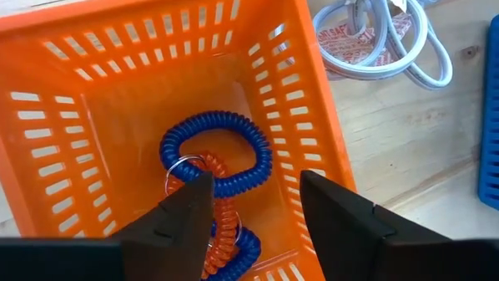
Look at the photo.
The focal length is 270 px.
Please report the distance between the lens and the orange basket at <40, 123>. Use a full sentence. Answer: In this image, the depth of the orange basket at <40, 123> is roughly 10.0 cm.
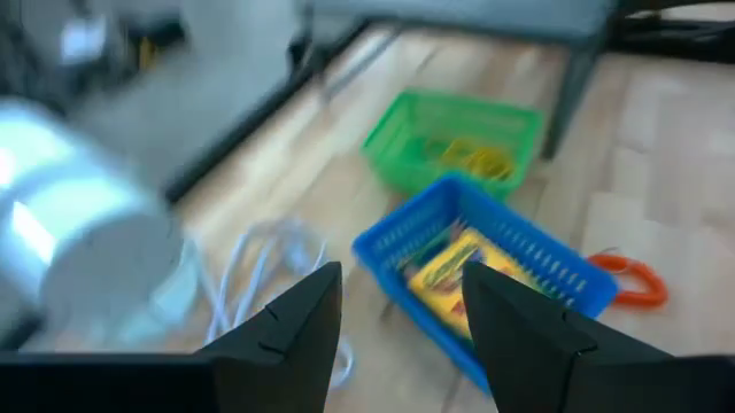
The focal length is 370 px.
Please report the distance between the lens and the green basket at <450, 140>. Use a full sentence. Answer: In this image, the depth of the green basket at <450, 140> is roughly 42.3 cm.
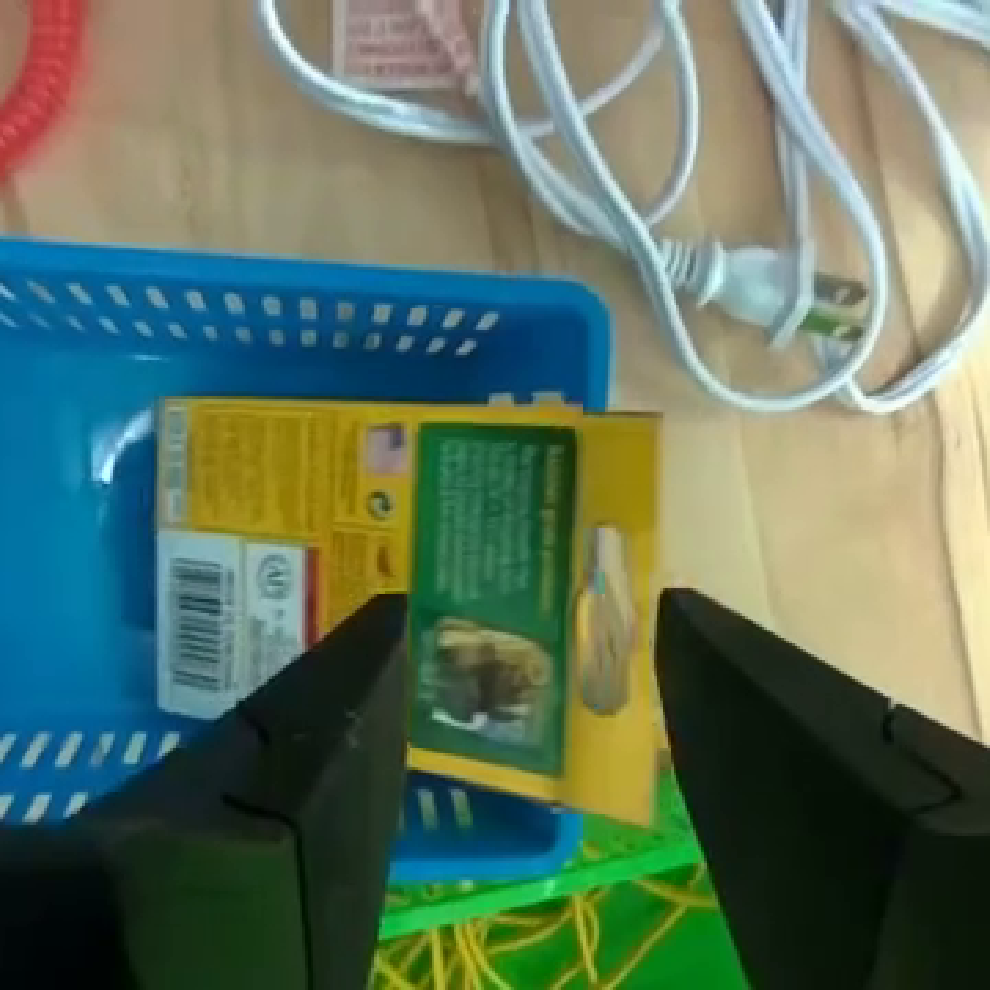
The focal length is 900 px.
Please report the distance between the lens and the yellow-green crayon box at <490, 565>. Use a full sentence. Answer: In this image, the depth of the yellow-green crayon box at <490, 565> is roughly 15.4 cm.
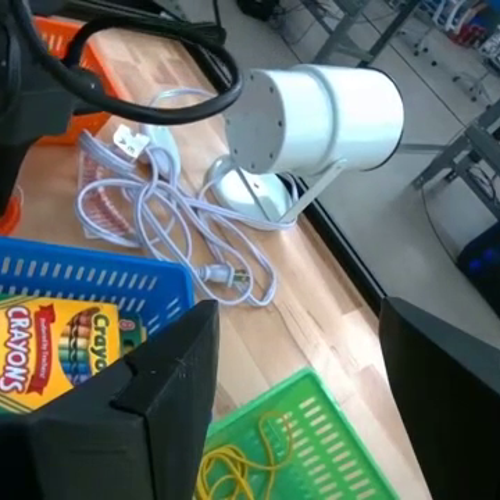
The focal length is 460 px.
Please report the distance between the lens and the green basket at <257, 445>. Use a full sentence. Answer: In this image, the depth of the green basket at <257, 445> is roughly 32.8 cm.
